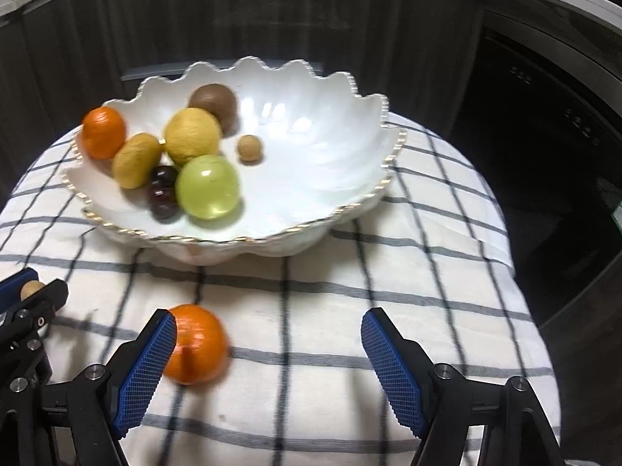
From the image, the width of the green round fruit at pixel [208, 186] is estimated at 49 millimeters.
For the green round fruit at pixel [208, 186] versus the white scalloped bowl at pixel [311, 153], closer to the camera is the green round fruit.
The distance from the camera to the brown kiwi at pixel [213, 100] is 277 millimeters.
The loose mandarin at pixel [197, 345] appears at a camera distance of 138 millimeters.
